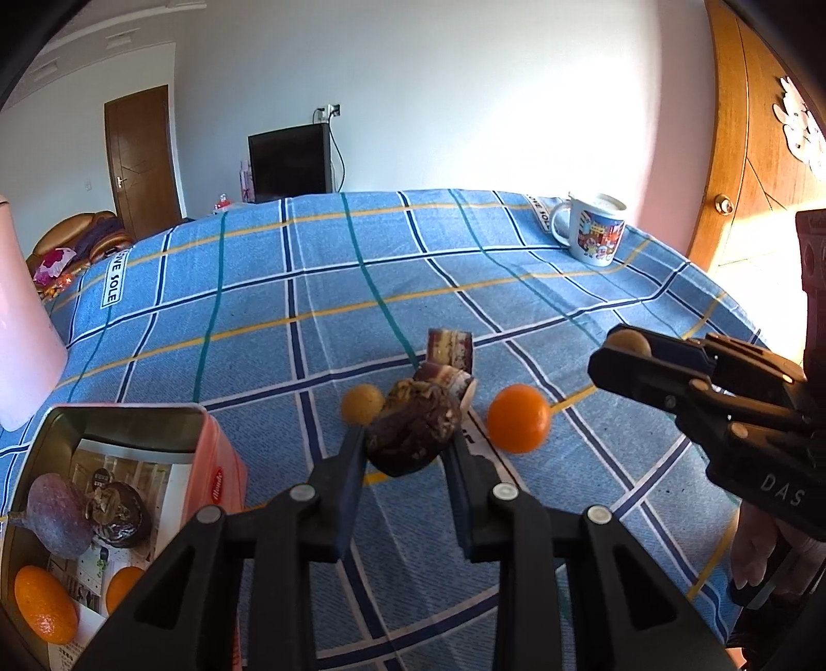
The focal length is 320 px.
Q1. Could a parallel gripper set to 6cm close around the dark brown wrinkled fruit at pixel (419, 415)?
1: No
2: Yes
A1. 2

Q2. What is the length of the dark brown wrinkled fruit at pixel (419, 415) at its widest or tallest, whichever is longer?
1: 3.6cm
2: 7.0cm
3: 1.8cm
A2. 1

Q3. Tell me: the dark brown wrinkled fruit at pixel (419, 415) or the small yellow fruit at pixel (362, 401), which is nearer the camera?
1: the dark brown wrinkled fruit
2: the small yellow fruit
A3. 1

Q4. From the orange at pixel (520, 411), how far is the small yellow fruit at pixel (362, 401)?
1: 17.4cm
2: 8.2cm
A4. 2

